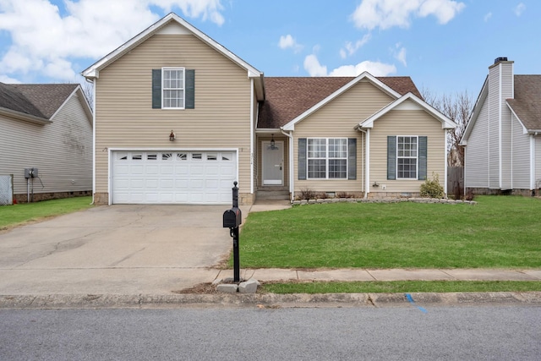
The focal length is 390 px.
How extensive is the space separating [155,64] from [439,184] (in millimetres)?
12741

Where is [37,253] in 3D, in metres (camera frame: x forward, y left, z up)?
(8.17, 4.83, -1.51)

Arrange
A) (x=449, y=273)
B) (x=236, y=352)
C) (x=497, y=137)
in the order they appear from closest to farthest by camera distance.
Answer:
(x=236, y=352) → (x=449, y=273) → (x=497, y=137)

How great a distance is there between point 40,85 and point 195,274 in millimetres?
22511

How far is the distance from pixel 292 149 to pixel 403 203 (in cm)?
517

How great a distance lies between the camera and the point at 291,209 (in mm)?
14234

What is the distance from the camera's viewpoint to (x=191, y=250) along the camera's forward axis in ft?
27.2

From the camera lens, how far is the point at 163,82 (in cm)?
1655

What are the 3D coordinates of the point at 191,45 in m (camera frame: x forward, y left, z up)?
(16.47, 3.31, 5.66)

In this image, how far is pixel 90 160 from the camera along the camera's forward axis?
84.9 feet

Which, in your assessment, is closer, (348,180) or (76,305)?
(76,305)

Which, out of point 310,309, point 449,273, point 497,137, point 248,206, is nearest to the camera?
point 310,309

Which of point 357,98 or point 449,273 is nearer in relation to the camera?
point 449,273

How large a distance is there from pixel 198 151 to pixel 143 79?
3.80 metres

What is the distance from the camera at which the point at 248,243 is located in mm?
8688

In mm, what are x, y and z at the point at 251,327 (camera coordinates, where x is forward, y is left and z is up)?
(4371, 211, -1633)

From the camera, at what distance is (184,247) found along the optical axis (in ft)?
28.3

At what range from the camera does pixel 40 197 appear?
20.1m

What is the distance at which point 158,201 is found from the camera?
1661 centimetres

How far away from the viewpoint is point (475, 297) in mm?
5289

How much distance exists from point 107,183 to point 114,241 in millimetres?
7905

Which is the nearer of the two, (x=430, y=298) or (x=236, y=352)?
(x=236, y=352)

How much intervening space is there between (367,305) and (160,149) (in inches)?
515
